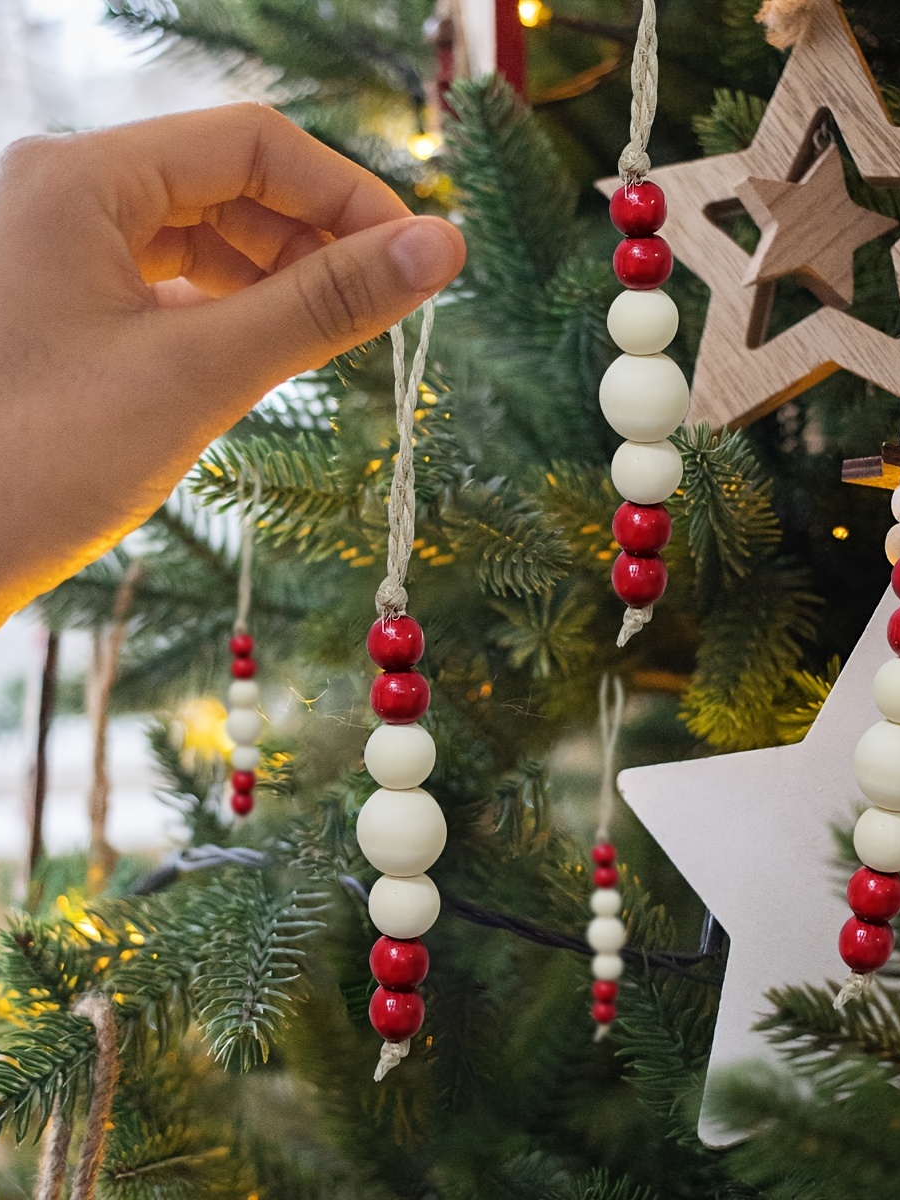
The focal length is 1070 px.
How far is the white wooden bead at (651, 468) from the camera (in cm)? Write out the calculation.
Edge pixels: (610, 472), (682, 472)
Physical span: about 2.3 cm
Span in pixels = 682 - 610 = 72 px
Distance from the camera = focal length * physical span / span in pixels = 1070 * 2.3 / 72 = 34.2 cm
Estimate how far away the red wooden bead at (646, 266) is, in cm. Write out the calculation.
Edge pixels: (613, 262), (672, 262)
Physical span: about 2.0 cm
Span in pixels = 672 - 613 = 59 px
Distance from the camera = focal length * physical span / span in pixels = 1070 * 2.0 / 59 = 36.3 cm
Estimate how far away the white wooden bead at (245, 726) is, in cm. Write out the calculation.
Edge pixels: (243, 708), (243, 744)
Physical span: about 2.3 cm
Span in pixels = 744 - 708 = 36 px
Distance from the camera = focal length * physical span / span in pixels = 1070 * 2.3 / 36 = 68.4 cm
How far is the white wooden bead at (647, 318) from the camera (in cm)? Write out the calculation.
Edge pixels: (606, 321), (678, 321)
Physical span: about 2.3 cm
Span in pixels = 678 - 606 = 72 px
Distance from the camera = focal length * physical span / span in pixels = 1070 * 2.3 / 72 = 34.2 cm
